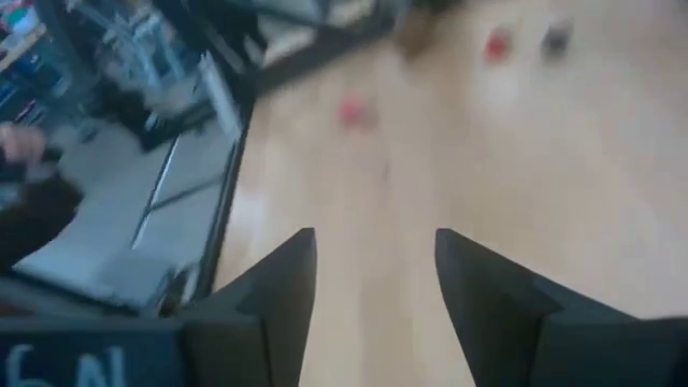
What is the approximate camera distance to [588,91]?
1.034 ft

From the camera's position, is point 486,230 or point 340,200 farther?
point 340,200

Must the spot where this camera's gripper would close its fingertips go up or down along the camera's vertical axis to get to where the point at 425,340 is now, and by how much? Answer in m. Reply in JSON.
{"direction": "down", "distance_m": 0.091}

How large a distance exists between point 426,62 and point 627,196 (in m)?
0.284

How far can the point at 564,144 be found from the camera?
29.7 cm

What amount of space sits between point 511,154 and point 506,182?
32mm

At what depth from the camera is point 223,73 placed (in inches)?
22.98

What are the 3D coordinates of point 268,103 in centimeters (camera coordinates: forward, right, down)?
(59.6, -12.7, -15.2)

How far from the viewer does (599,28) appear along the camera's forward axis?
0.352m

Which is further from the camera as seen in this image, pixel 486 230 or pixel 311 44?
pixel 311 44

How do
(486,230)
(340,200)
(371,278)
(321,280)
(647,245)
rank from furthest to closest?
(340,200) → (321,280) → (371,278) → (486,230) → (647,245)

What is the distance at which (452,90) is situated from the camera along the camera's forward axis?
1.316ft

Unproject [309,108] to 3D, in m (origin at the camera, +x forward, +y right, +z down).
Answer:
(0.528, -0.051, -0.128)

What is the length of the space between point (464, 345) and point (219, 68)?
592 millimetres

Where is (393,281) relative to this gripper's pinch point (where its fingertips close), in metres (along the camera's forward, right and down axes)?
(0.189, 0.033, 0.057)

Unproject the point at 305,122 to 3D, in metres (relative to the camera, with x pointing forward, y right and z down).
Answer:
(0.507, -0.053, -0.102)

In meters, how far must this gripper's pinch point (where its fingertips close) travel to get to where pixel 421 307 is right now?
0.187

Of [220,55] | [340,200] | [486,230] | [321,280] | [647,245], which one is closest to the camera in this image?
[647,245]

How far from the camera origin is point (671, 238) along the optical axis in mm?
224

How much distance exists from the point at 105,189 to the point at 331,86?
280.1cm

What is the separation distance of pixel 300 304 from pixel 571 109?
0.329 meters

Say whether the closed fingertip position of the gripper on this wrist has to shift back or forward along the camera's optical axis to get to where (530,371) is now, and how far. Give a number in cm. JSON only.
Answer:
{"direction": "back", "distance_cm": 4.6}

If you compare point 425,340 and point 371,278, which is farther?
point 371,278

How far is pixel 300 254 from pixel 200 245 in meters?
0.401

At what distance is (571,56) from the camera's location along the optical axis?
348 millimetres

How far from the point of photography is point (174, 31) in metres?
0.532

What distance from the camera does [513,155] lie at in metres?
0.315
